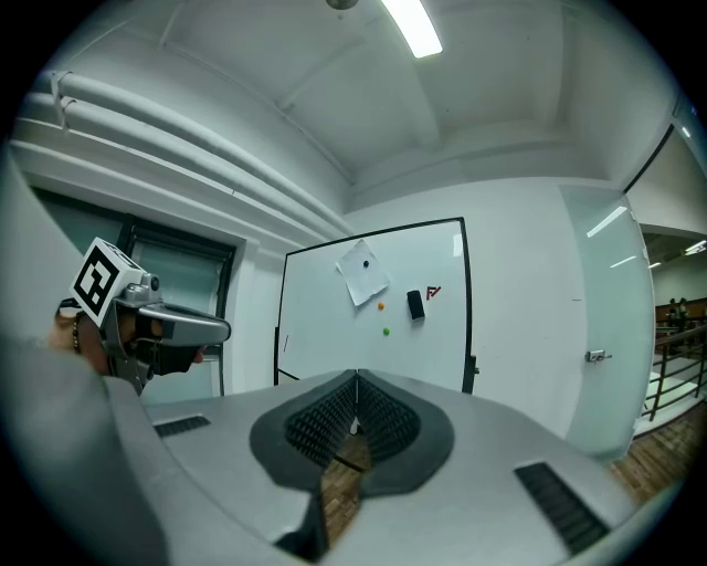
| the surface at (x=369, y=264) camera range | 0.839 m. |
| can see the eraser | True. |
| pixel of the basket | Basket not found. |
